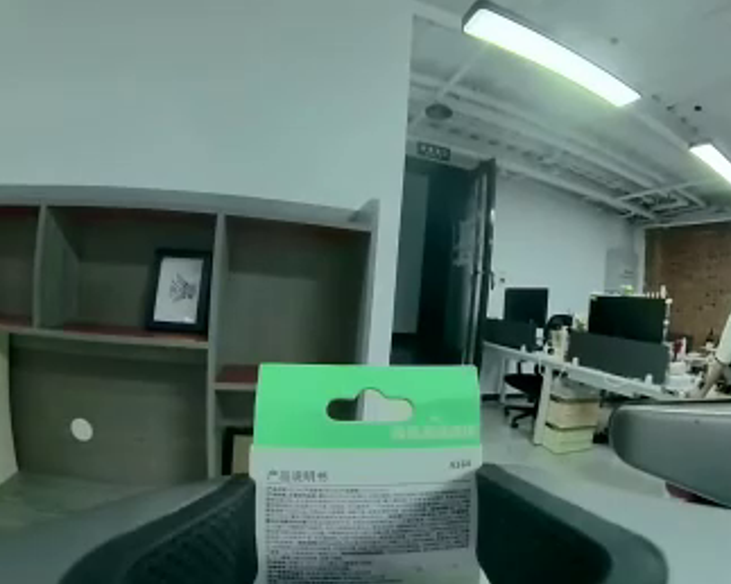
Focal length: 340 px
What's the depth of the packet in this frame? Use millimeters.
79 millimetres
Is distance camera to the point at [532, 315] smaller than 2000 millimetres?
No
